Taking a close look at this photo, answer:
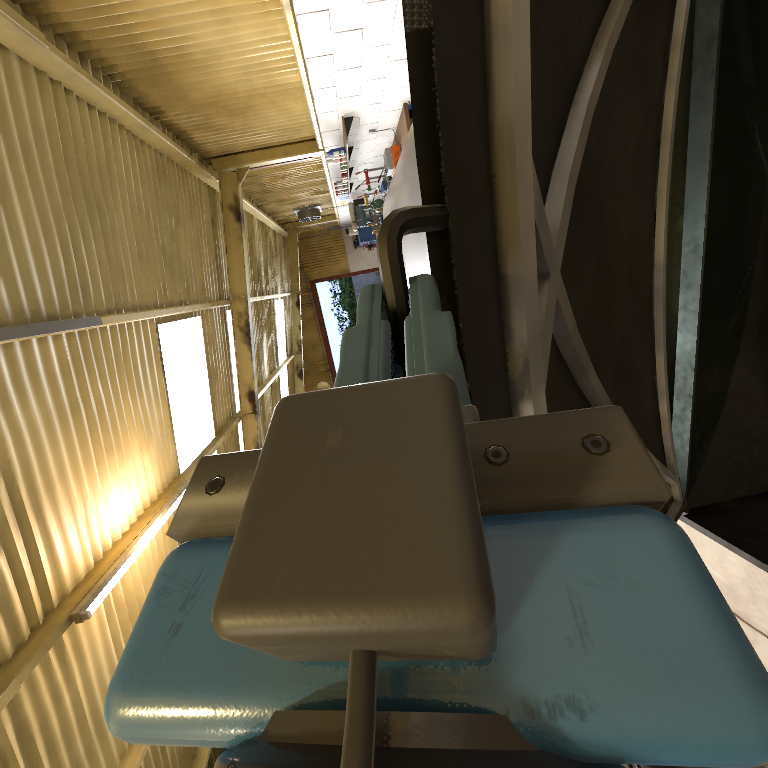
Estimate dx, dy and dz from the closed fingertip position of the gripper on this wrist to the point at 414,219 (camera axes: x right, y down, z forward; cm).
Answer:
(0.4, -2.9, -2.0)

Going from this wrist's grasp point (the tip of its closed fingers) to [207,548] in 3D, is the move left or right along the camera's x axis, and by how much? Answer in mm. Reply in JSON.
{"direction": "left", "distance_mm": 42}

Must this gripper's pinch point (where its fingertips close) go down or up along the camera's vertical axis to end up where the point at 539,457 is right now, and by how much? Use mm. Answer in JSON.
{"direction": "down", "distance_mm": 48}

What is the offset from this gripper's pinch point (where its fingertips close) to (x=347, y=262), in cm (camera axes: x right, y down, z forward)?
(-119.5, -391.8, 1124.8)

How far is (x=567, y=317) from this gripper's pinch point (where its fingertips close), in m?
0.224

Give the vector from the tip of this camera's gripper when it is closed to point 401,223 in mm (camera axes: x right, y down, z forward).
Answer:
(-1, -26, -23)

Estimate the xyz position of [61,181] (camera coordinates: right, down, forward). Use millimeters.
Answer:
(-2062, -1295, 2242)

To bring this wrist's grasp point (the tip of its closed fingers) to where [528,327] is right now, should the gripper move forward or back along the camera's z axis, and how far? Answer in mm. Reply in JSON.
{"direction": "forward", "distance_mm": 53}

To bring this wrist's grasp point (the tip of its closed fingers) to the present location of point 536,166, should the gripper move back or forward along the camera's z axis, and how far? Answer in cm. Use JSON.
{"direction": "forward", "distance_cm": 12.1}

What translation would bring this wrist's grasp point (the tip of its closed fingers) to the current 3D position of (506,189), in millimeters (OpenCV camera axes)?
(58, -70, 33)

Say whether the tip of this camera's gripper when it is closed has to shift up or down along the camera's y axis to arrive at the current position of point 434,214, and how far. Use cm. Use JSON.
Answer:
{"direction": "up", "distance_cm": 3.4}

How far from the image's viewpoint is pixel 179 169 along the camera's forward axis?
3.741 m

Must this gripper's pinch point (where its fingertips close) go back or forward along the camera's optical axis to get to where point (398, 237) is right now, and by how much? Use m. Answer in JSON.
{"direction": "back", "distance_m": 0.023}

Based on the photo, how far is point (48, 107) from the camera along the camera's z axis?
2.142 metres

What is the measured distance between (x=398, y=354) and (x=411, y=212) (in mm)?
54

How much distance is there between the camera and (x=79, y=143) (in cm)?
237.9

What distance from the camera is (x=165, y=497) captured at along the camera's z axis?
10.760 ft

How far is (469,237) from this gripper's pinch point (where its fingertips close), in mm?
46
